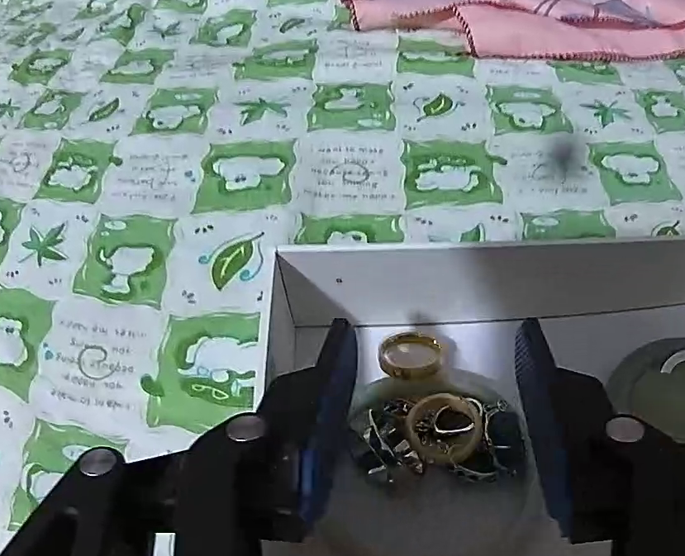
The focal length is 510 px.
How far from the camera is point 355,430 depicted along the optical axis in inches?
5.79

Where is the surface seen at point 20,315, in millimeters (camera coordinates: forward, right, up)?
(182, -136, -20)

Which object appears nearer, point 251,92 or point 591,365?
point 591,365

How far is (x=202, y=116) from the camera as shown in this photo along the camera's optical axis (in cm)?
24.8

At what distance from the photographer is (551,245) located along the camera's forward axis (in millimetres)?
139

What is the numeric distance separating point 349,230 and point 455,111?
0.308 feet

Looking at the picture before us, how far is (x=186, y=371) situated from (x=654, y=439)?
0.144m

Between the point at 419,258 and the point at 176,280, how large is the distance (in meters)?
0.099

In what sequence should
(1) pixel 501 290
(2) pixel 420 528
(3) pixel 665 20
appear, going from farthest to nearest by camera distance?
(3) pixel 665 20 → (1) pixel 501 290 → (2) pixel 420 528

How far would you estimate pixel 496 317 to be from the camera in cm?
17.3

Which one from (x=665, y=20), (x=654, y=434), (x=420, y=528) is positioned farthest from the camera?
(x=665, y=20)

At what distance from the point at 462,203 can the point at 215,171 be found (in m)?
0.112

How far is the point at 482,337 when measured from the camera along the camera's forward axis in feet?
0.565

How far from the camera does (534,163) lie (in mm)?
224

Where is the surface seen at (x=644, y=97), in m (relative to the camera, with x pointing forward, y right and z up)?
(0.252, 0.179, 0.106)

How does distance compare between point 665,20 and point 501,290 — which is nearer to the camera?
point 501,290

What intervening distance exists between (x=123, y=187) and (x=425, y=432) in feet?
0.564

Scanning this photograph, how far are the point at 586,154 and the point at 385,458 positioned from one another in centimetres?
17.8

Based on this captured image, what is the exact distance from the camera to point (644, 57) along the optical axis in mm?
277

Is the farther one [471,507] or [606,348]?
[606,348]

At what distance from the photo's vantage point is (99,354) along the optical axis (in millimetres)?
173

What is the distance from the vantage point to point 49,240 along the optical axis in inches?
8.08

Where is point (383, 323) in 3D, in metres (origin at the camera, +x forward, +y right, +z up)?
(0.175, 0.014, -0.016)
